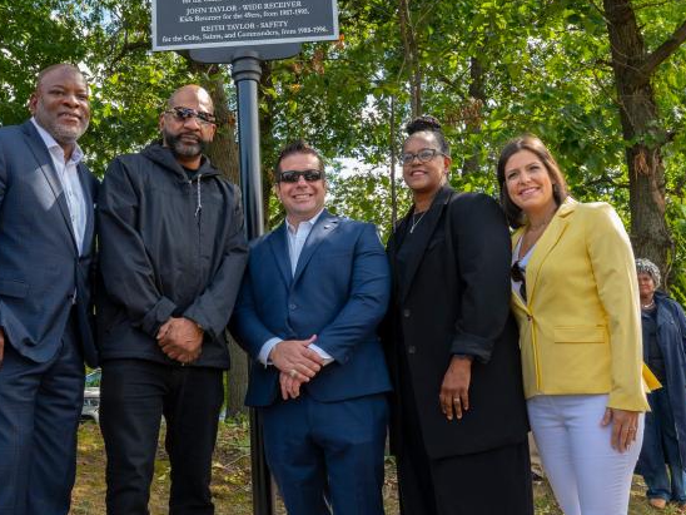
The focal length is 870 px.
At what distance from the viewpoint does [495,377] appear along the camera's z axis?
12.0 ft

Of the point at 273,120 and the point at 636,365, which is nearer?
the point at 636,365

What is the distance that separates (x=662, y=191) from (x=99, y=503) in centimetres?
750

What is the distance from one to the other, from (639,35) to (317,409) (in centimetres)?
826

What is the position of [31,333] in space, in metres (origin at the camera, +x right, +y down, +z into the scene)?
(-1.25, 0.31, 3.39)

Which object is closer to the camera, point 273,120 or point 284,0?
point 284,0

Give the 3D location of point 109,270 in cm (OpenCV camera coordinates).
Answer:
(-101, 5, 366)

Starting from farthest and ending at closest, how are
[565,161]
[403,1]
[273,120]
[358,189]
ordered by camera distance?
[358,189] > [273,120] > [565,161] > [403,1]

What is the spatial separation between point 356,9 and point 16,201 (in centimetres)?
884

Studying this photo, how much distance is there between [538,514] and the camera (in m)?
7.10

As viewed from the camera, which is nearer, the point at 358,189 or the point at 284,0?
the point at 284,0

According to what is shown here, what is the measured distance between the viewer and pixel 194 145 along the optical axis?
4.03 meters

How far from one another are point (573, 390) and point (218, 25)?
261cm

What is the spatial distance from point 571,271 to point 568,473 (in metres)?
0.84

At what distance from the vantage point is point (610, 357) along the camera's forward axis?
143 inches

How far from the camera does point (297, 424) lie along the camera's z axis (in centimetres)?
390

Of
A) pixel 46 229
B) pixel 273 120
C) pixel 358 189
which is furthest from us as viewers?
pixel 358 189

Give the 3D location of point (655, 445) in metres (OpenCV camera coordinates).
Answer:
(2.87, 1.74, 8.40)

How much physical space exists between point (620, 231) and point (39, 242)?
7.86 ft

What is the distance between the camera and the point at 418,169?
13.0 ft

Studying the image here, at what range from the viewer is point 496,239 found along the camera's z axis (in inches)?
147

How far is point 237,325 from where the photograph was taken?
410 centimetres

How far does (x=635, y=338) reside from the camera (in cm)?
360
